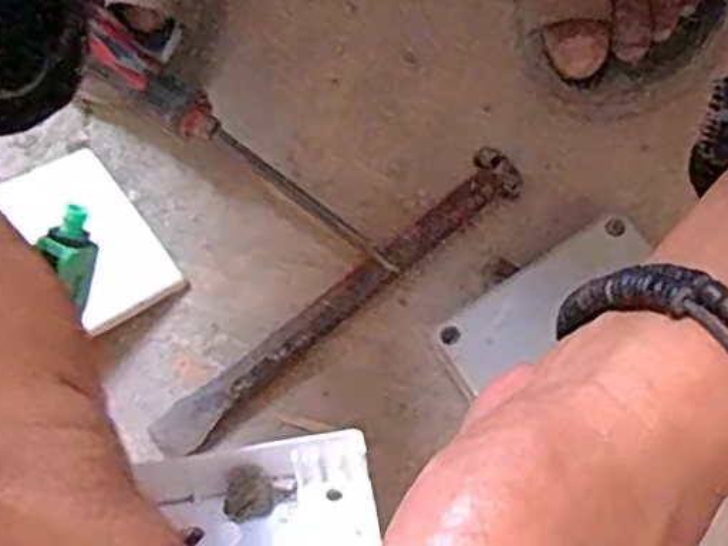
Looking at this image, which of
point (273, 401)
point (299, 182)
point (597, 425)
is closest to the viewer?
point (597, 425)

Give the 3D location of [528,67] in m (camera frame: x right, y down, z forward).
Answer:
(0.081, -0.101, 0.428)

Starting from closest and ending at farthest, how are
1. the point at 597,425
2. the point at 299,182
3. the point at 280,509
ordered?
1. the point at 597,425
2. the point at 280,509
3. the point at 299,182

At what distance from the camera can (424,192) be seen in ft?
1.36

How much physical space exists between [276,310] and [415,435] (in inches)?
3.40

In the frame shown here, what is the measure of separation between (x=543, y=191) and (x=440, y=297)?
0.244 ft

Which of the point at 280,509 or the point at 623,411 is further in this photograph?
the point at 280,509

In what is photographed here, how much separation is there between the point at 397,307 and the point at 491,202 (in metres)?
0.07

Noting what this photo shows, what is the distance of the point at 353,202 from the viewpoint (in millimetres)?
417

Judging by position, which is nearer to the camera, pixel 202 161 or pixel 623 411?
pixel 623 411

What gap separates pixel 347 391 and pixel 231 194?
11.4 cm

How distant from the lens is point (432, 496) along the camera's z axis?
0.15 meters

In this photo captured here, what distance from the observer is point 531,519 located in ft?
0.47

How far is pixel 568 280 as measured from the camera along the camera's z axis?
38.8cm

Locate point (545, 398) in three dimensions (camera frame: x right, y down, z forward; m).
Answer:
(0.035, 0.024, 0.167)

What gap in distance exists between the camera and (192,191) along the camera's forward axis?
16.74 inches

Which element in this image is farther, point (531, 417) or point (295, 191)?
point (295, 191)

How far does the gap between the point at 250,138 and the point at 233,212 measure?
3.8cm

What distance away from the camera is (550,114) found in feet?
1.40

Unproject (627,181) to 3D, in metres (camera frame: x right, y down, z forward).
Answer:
(0.129, -0.045, 0.427)

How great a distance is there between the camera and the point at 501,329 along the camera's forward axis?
1.266ft

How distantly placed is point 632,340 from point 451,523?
0.06 meters

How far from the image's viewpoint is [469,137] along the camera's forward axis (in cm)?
42.4
